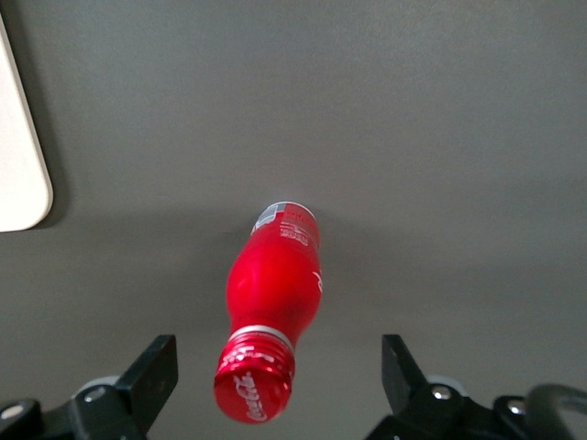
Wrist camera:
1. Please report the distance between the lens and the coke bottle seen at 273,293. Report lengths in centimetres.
About 14.7 cm from the camera.
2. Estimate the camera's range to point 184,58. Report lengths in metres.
It's 0.258 m away.
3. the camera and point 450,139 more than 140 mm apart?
Yep
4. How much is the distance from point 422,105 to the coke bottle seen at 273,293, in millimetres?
Around 197 mm.
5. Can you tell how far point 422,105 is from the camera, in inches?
It's about 10.5 in away.
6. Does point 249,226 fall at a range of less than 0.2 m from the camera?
Nope
